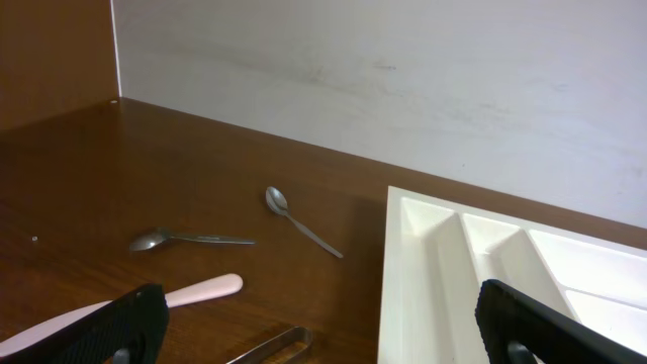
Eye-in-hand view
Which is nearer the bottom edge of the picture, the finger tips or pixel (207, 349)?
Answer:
pixel (207, 349)
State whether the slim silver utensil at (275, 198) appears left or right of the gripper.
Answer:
left
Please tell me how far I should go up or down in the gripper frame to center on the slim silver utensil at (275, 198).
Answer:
5.6 inches down
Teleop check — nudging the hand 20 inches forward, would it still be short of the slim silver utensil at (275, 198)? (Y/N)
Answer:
N
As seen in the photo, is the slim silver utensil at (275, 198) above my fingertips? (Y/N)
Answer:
Y
